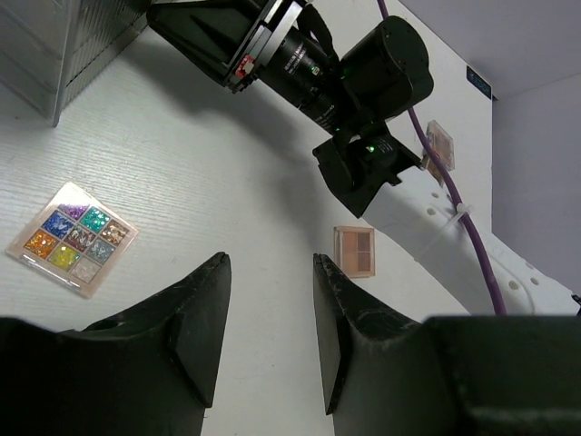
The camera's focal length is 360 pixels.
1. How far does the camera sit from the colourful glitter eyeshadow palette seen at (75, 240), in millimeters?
296 mm
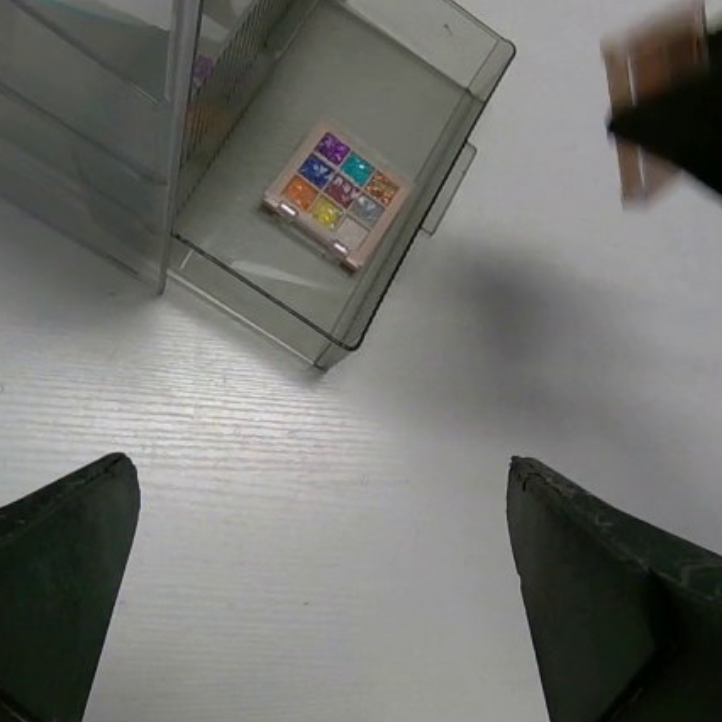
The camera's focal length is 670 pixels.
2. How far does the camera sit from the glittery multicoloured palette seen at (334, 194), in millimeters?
401 mm
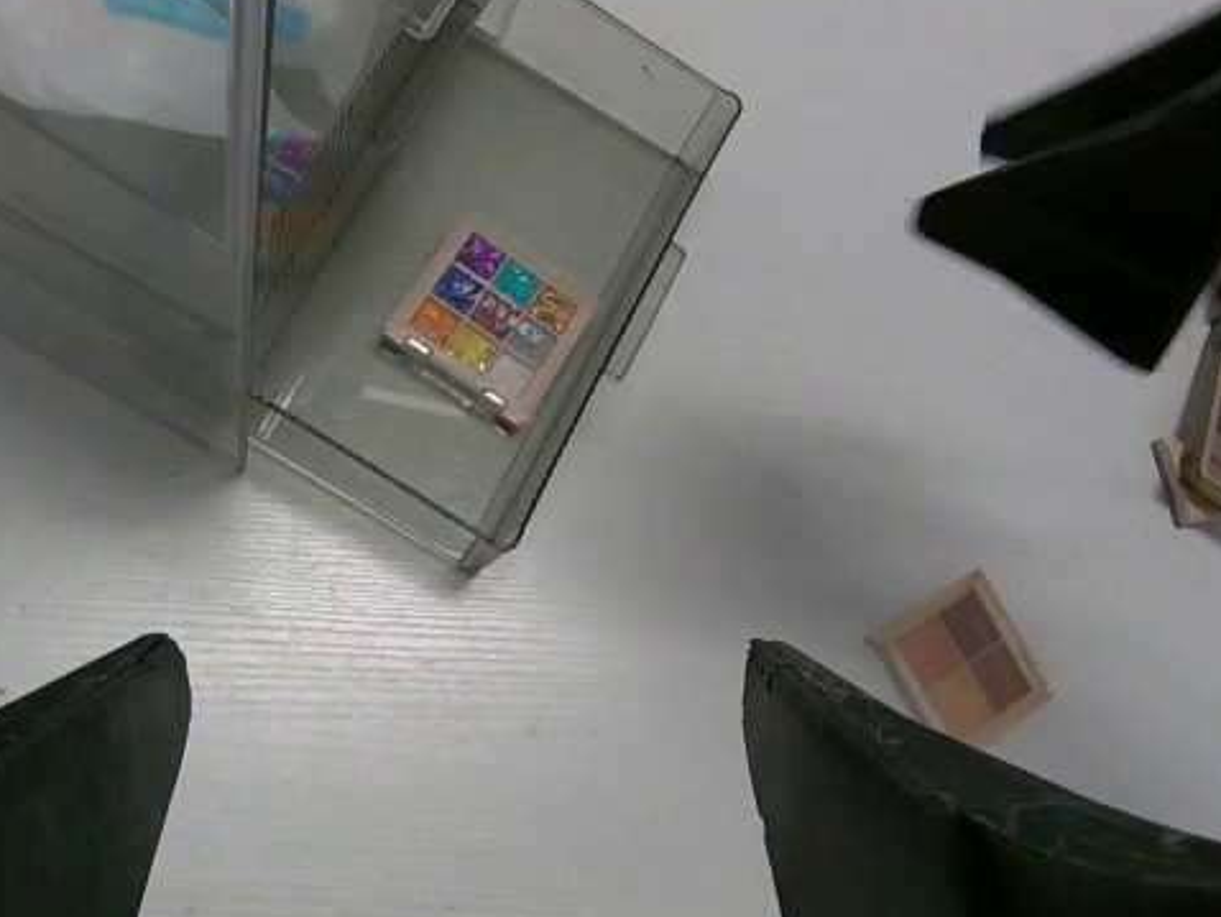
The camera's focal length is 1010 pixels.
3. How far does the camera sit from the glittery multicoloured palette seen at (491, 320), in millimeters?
428 mm
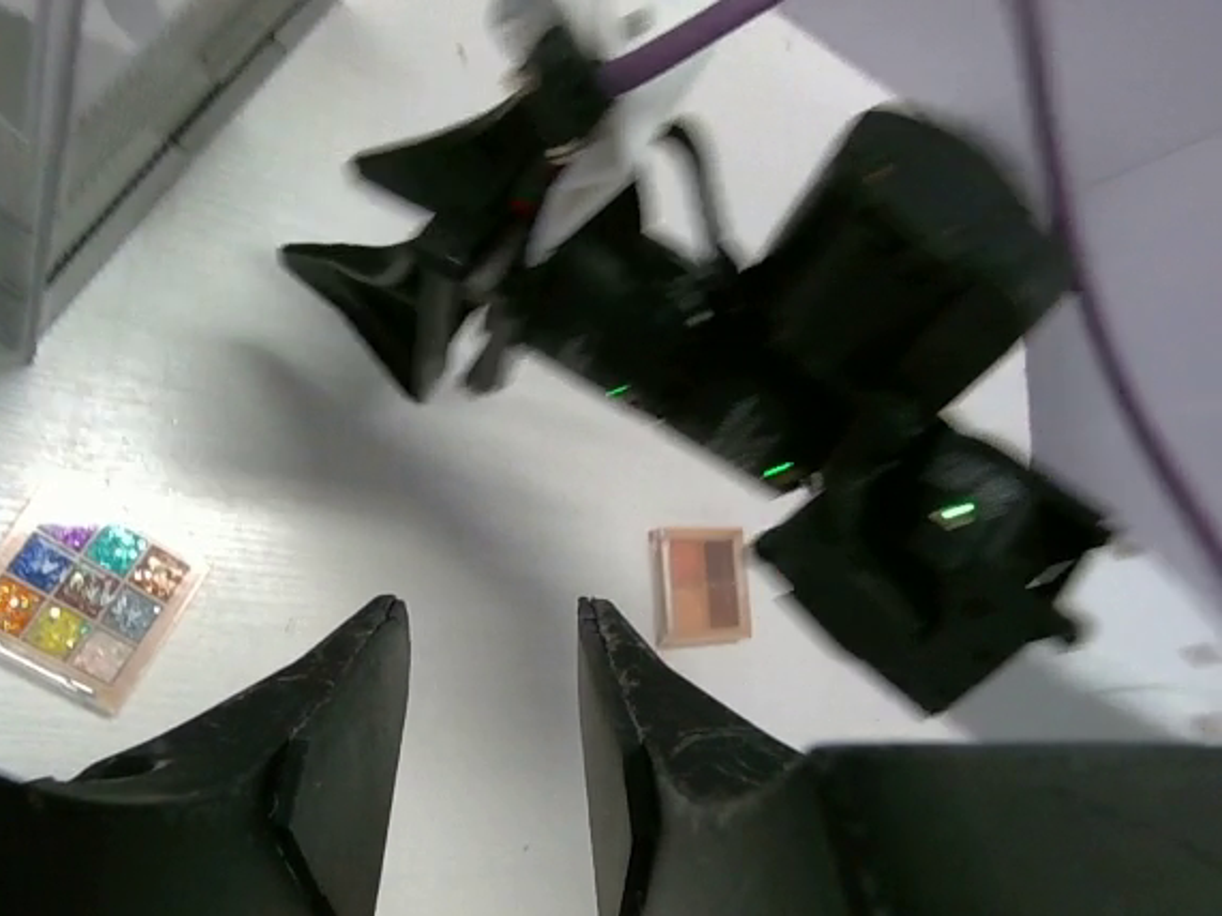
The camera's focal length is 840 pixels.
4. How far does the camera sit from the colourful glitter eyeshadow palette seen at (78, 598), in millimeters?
329 mm
